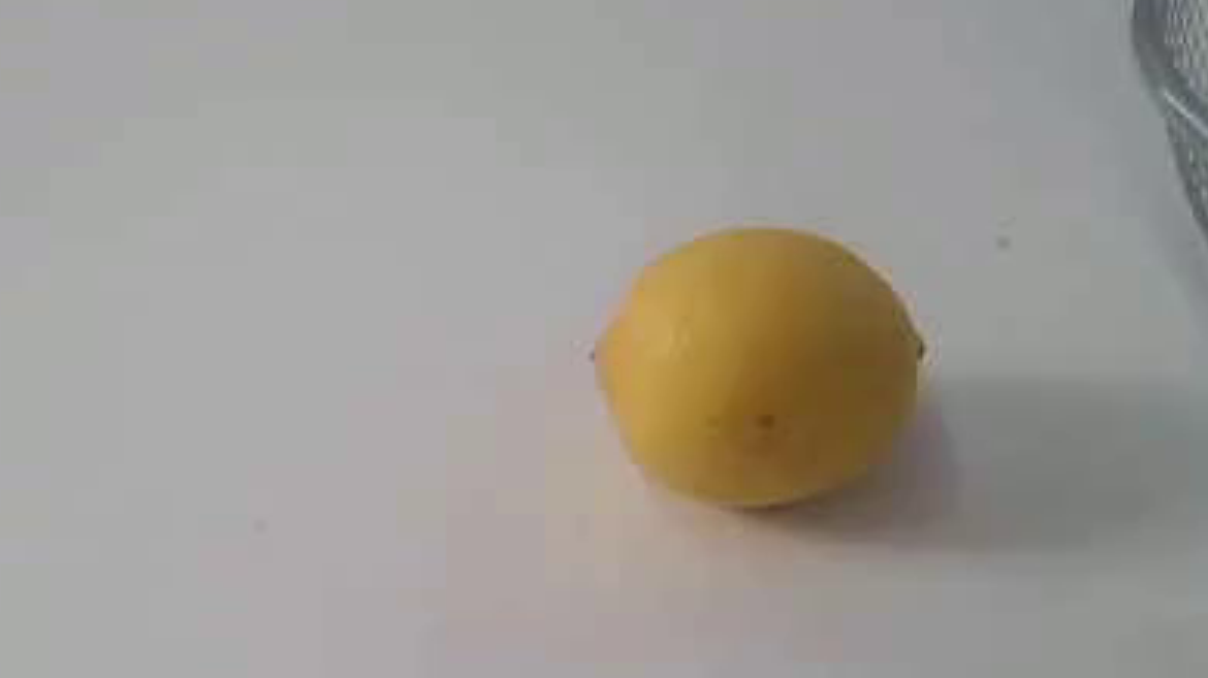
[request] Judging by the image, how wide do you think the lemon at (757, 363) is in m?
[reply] ~0.060 m
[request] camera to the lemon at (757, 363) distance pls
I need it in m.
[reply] ~0.281 m
